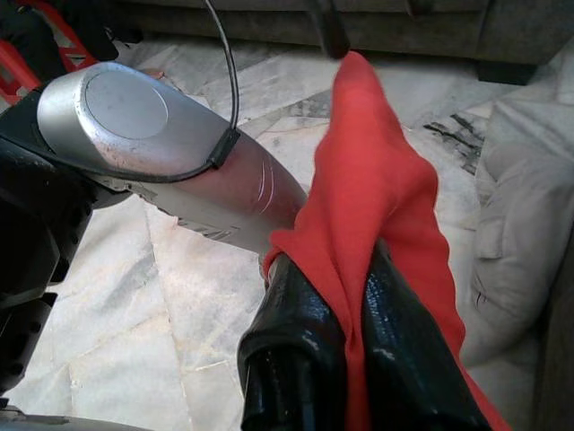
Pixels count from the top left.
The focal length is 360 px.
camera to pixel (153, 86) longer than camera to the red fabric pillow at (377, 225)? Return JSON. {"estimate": true}
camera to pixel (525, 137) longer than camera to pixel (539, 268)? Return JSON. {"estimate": true}
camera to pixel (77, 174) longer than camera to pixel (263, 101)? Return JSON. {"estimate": false}
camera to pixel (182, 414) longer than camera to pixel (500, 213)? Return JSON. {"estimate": true}
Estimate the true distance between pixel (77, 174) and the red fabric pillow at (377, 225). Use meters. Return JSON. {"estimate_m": 0.218}
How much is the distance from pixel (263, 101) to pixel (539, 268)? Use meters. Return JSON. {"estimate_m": 0.932}
